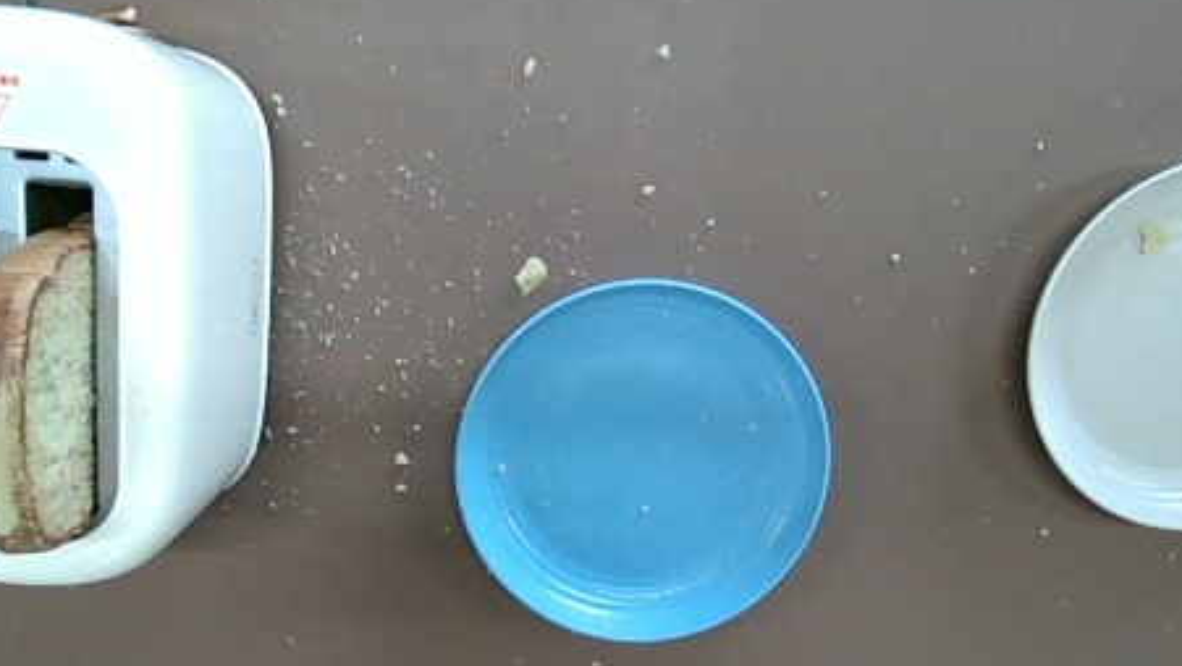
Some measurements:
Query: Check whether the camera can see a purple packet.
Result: no
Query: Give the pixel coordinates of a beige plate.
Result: [1180, 339]
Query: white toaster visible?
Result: yes
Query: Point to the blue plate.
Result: [643, 462]
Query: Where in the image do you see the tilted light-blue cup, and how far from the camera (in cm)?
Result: I can't find the tilted light-blue cup in this picture.
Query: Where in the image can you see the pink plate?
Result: No pink plate in view, so I can't say.
